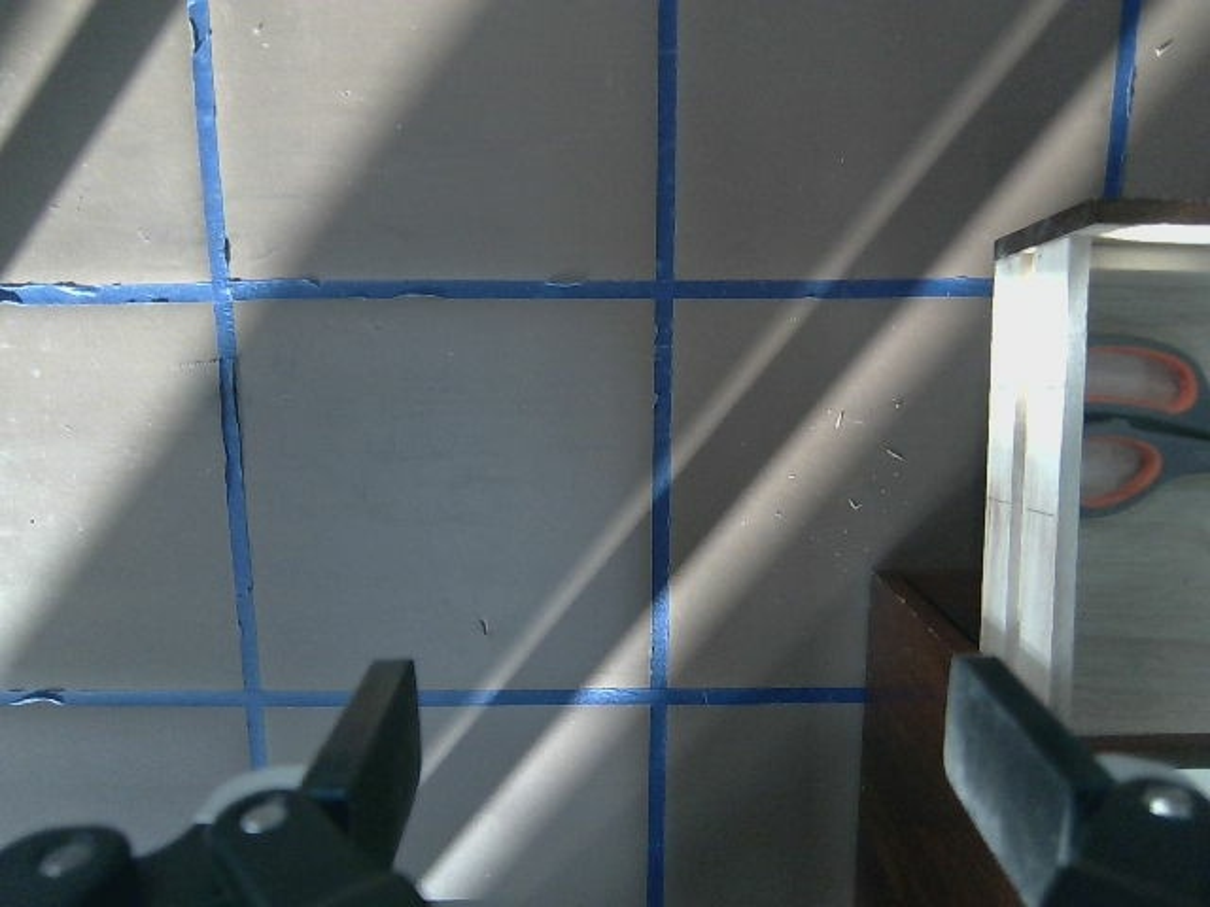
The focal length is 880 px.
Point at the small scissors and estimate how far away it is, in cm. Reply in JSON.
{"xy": [1144, 388], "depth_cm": 36.9}
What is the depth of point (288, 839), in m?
0.09
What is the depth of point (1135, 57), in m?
0.45
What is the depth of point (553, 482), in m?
0.49
